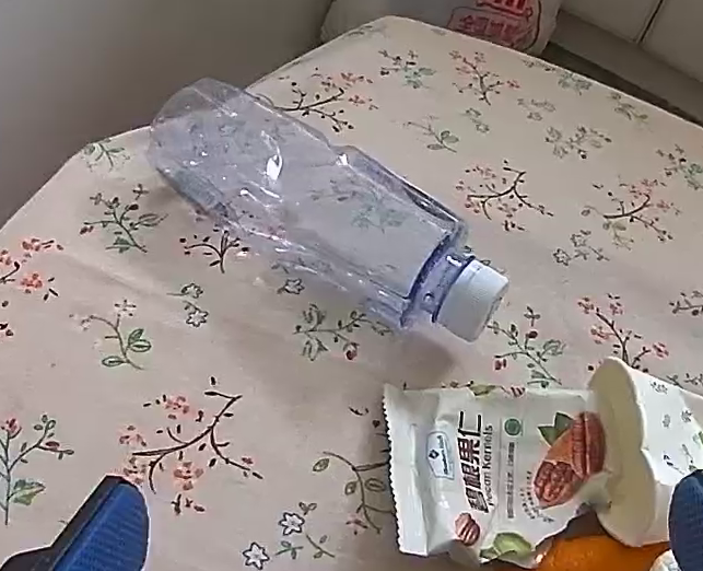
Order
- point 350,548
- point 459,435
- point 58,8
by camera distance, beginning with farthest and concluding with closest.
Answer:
1. point 58,8
2. point 459,435
3. point 350,548

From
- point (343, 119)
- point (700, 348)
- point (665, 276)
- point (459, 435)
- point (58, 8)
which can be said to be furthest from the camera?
point (58, 8)

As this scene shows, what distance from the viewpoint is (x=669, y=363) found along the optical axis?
1.025 ft

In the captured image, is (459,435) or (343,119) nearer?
(459,435)

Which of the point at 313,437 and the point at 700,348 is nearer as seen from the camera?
the point at 313,437

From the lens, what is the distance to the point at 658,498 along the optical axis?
213mm

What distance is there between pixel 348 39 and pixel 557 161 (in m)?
0.164

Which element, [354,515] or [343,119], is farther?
[343,119]

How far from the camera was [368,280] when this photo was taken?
0.916 feet

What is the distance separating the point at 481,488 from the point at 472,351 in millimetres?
70

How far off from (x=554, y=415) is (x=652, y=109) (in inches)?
12.14

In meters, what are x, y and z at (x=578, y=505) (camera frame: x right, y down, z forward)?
(0.089, 0.087, 0.245)

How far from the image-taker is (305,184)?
29.0 centimetres

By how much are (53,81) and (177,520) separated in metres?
0.363

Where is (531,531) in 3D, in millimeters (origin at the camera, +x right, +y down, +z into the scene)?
(67, 92, 235)

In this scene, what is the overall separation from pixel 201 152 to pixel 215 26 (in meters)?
0.387

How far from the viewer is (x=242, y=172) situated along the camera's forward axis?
0.297 metres

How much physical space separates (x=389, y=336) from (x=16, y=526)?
0.176 m

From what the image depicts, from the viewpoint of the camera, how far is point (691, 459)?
251 millimetres

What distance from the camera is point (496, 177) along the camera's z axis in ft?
1.235

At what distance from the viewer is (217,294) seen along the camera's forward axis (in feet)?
0.968

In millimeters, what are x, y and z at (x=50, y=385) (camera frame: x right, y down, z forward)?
(-123, 40, 254)

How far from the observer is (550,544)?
23.3 cm
